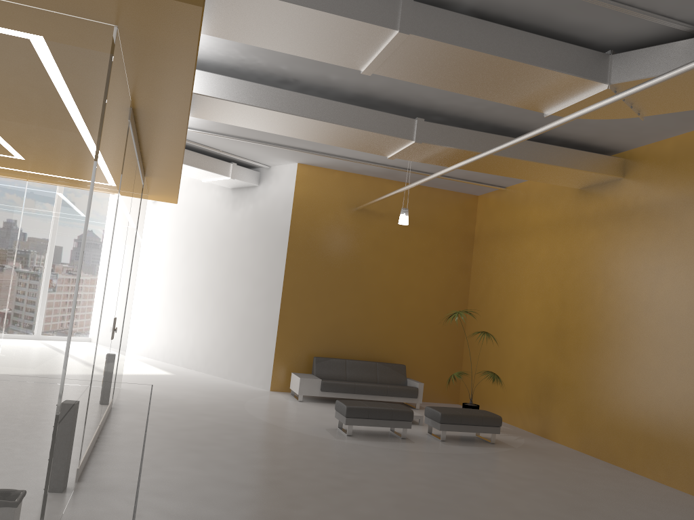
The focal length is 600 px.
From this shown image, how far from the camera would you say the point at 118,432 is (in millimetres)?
6955

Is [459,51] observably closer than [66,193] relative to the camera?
No

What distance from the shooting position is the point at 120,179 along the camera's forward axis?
5.24 metres

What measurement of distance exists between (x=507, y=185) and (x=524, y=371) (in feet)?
12.0

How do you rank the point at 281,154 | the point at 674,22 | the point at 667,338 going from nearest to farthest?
the point at 674,22, the point at 667,338, the point at 281,154

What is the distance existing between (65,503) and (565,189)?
8653 mm

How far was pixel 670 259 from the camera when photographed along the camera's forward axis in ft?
25.7

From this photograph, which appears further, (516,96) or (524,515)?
(516,96)

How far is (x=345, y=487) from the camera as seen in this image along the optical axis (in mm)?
5811

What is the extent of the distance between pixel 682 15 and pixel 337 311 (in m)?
8.19

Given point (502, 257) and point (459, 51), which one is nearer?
point (459, 51)

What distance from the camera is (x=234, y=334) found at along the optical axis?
495 inches

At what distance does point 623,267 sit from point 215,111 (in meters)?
6.07

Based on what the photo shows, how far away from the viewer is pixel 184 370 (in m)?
13.2

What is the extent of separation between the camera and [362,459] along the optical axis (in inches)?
276

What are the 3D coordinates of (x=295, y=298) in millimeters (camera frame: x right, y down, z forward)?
(-1005, 752, 11800)

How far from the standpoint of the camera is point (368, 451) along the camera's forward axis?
24.5ft

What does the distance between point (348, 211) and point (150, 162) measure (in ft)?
17.1

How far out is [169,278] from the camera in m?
14.6

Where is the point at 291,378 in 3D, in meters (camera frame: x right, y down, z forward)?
(-1.04, 2.23, 11.34)

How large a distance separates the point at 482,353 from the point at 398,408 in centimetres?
408

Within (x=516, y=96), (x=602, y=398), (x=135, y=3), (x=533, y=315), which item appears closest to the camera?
(x=135, y=3)

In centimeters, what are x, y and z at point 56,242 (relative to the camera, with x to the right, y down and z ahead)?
(-171, -10, 355)
